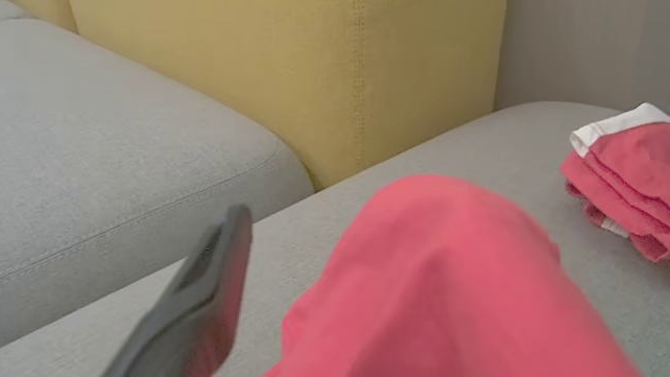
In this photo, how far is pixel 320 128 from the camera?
655 millimetres

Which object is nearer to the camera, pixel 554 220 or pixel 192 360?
pixel 192 360

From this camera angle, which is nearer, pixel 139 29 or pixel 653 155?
pixel 653 155

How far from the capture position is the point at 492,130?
57.8cm

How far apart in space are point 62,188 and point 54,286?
0.349 feet

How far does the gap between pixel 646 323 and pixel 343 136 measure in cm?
41.3

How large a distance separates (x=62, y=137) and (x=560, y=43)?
2.169ft

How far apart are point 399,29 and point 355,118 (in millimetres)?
117

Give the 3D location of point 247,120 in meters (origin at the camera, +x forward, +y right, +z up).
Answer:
(0.694, -0.118, 0.093)

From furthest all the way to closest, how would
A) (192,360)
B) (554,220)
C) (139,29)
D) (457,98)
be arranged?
(139,29) > (457,98) > (554,220) > (192,360)

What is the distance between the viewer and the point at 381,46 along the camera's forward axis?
0.578m

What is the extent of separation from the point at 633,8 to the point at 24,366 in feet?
2.367

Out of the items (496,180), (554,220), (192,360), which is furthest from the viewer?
(496,180)

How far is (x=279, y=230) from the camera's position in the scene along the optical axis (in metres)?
0.414

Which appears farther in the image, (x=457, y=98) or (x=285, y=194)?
(x=457, y=98)

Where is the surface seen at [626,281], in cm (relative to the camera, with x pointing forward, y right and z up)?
(32.5, 18.9, -6.0)

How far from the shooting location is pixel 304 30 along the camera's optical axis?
0.599 meters

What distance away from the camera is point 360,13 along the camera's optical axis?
554mm

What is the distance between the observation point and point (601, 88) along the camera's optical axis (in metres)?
0.684

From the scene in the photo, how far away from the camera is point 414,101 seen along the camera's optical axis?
641mm

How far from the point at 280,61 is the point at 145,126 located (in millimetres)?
187

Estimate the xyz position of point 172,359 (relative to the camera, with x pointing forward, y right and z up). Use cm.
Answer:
(7.3, -2.3, -2.4)

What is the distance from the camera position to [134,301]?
0.357 m
